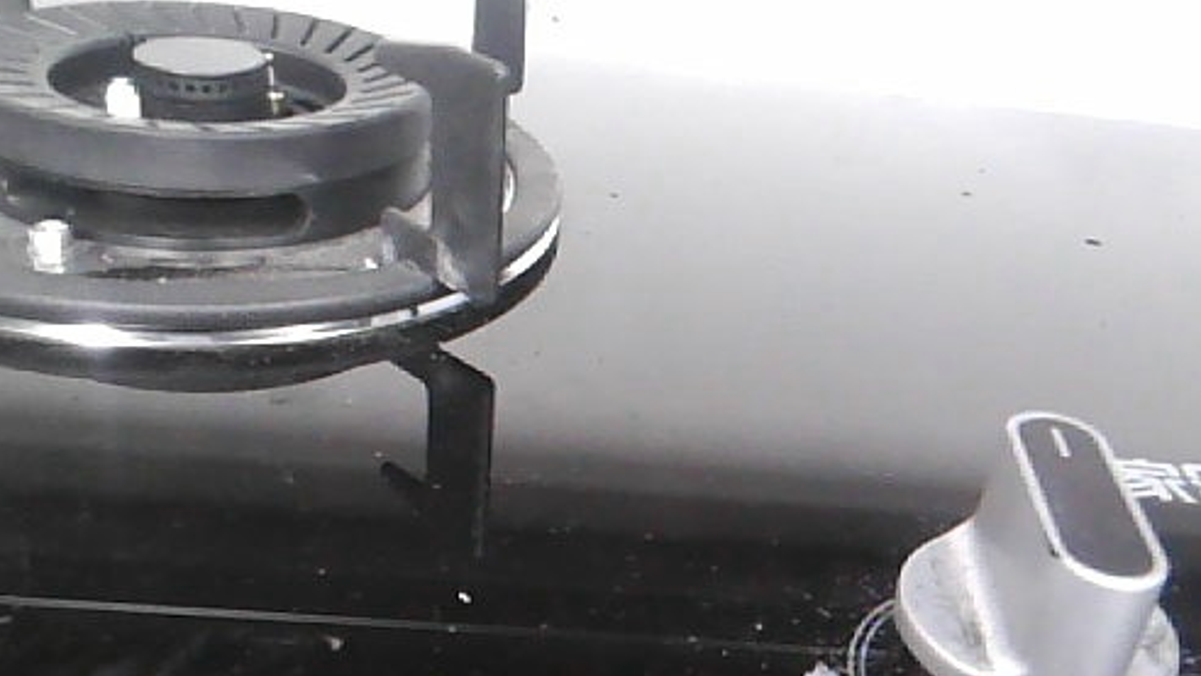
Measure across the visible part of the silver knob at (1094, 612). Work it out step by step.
Real size ≈ 3.8 cm
Edges: (969, 520), (1174, 670)
Size in the image = √((1174 − 969)² + (670 − 520)²) = 254 px
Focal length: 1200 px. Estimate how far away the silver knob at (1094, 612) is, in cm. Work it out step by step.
Depth = focal length × real size / size in the image = 1200 × 3.8 / 254 = 18.0 cm
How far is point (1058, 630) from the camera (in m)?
0.17
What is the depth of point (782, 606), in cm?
20.9
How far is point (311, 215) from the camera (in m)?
0.29
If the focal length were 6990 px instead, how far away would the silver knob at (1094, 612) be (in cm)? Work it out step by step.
Depth = focal length × real size / size in the image = 6990 × 3.8 / 254 = 104.6 cm
